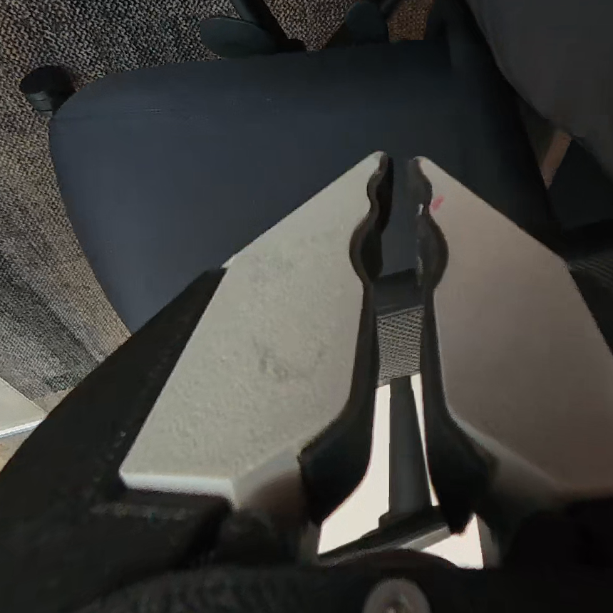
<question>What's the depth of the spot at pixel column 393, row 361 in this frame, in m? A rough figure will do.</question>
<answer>0.54</answer>
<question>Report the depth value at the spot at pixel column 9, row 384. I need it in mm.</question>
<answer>1594</answer>
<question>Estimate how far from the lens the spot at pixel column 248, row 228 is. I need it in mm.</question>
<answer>503</answer>
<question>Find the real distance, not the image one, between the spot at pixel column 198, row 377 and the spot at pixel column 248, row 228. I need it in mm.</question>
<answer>430</answer>
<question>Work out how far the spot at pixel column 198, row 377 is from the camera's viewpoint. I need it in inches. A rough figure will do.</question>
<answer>3</answer>
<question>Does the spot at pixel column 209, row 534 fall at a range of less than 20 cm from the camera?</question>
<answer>yes</answer>
